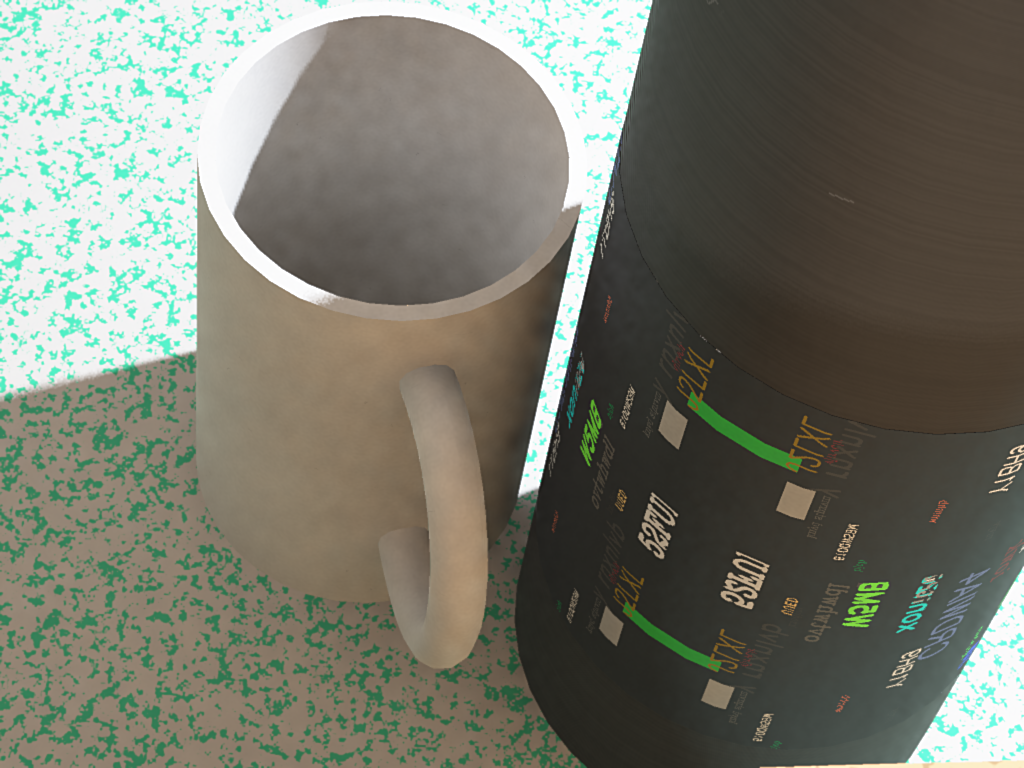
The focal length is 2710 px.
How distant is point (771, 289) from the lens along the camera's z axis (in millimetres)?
374

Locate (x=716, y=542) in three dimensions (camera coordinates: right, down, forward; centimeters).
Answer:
(3.3, 2.5, 43.3)

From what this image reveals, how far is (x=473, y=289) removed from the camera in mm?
544

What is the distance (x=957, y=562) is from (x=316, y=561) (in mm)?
145

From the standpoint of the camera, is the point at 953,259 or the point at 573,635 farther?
the point at 573,635

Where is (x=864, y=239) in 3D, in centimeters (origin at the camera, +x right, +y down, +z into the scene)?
(4.6, -1.9, 35.5)

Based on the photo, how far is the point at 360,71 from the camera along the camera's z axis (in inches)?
19.49

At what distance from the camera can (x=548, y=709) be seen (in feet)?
1.728

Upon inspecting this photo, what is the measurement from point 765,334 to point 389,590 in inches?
5.93

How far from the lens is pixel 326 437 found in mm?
485

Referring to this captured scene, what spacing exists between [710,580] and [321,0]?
0.733ft

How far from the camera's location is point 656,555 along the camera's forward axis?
449 mm

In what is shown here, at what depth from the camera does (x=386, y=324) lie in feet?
1.478

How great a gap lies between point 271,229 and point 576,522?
9.6 cm

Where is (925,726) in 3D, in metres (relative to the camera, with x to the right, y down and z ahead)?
(0.079, 0.065, 0.517)

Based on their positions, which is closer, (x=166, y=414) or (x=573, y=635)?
(x=573, y=635)

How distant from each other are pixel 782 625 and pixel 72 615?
15.6cm

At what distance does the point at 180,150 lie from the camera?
59.1 cm

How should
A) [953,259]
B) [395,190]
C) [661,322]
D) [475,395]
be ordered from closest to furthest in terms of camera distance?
[953,259] → [661,322] → [475,395] → [395,190]

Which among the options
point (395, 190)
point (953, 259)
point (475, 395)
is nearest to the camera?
point (953, 259)

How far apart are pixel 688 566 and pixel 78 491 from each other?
155 millimetres

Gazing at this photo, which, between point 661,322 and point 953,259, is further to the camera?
point 661,322

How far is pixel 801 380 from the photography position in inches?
15.23
